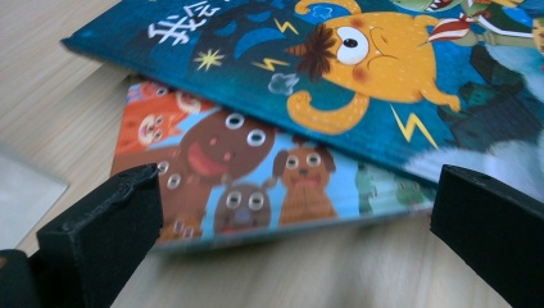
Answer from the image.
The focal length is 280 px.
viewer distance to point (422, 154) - 108 millimeters.
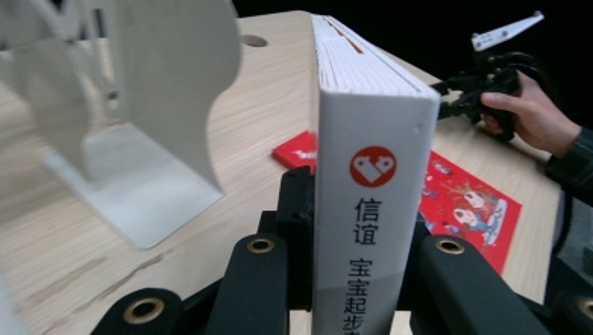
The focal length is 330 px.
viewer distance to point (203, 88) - 251 millimeters.
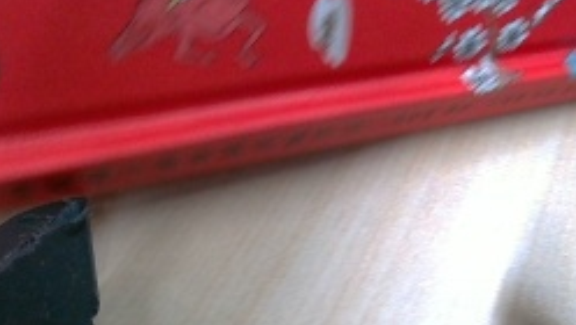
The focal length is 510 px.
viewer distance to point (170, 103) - 87 millimeters.
